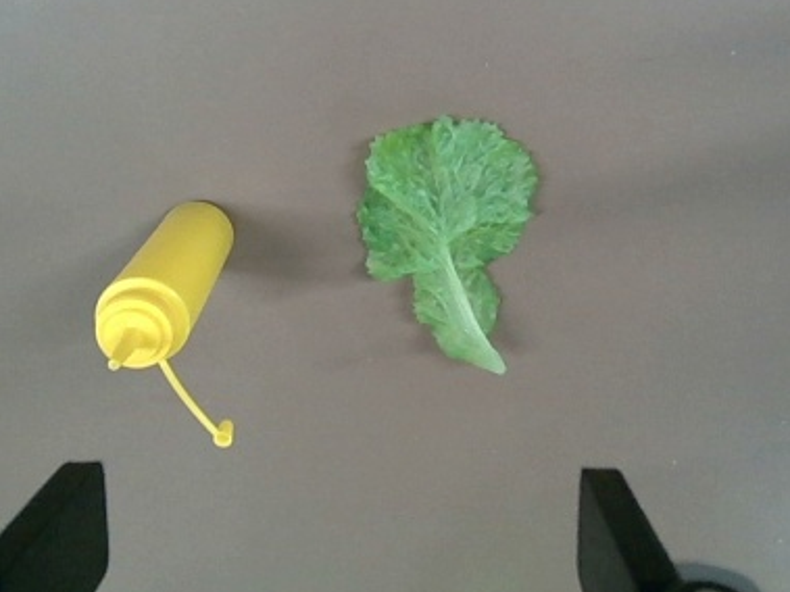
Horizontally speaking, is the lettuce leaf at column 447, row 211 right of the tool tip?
Yes
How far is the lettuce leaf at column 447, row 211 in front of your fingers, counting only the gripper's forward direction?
35.3cm
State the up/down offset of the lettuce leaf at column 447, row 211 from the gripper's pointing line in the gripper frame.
Up: 0.7cm
